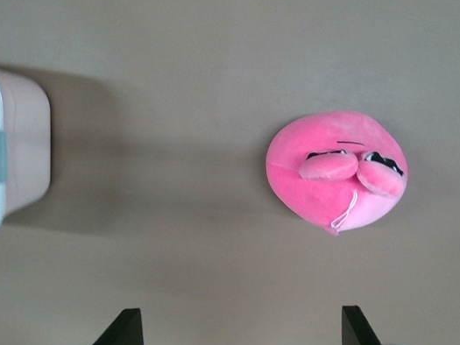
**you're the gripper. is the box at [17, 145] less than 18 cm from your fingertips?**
No.

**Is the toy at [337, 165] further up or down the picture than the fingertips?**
Up.

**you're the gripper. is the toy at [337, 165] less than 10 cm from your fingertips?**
No.

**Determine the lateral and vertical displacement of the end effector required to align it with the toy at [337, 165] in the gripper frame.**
8.7 cm right, 6.2 cm up.

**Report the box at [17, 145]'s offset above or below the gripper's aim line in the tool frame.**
8.5 cm up.

